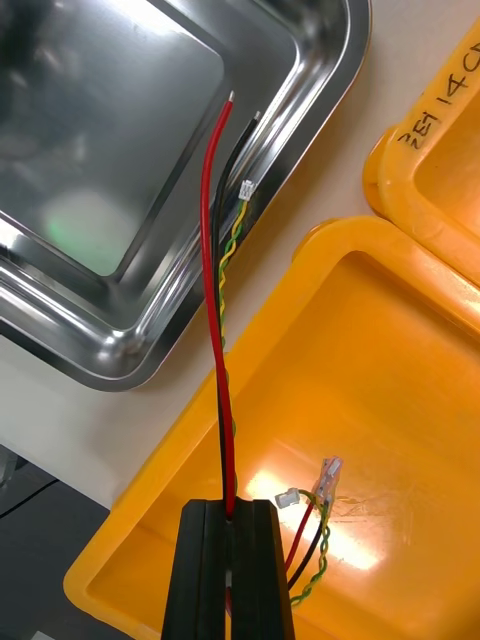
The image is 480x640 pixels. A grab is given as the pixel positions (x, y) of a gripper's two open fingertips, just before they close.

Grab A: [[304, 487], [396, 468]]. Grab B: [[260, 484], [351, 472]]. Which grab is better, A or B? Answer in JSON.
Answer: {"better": "B", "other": "slips"}

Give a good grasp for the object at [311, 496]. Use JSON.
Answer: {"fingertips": [[258, 507], [351, 509]]}

